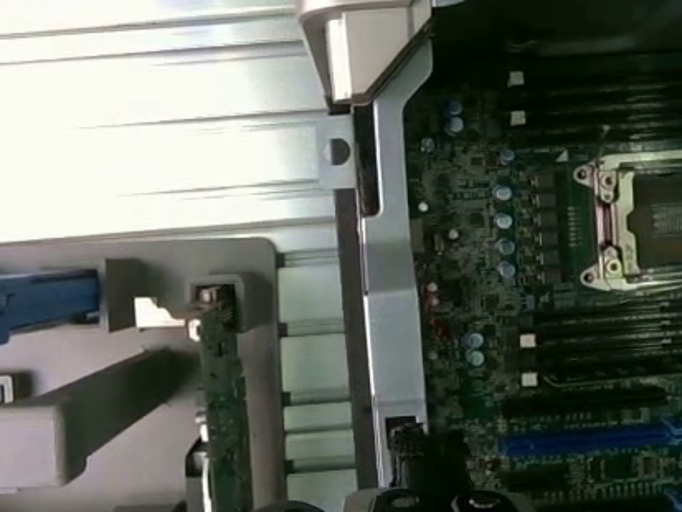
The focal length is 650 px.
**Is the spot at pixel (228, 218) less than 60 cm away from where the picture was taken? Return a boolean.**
true

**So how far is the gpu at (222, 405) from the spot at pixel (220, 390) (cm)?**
~0.8 cm

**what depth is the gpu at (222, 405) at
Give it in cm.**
~31.2 cm

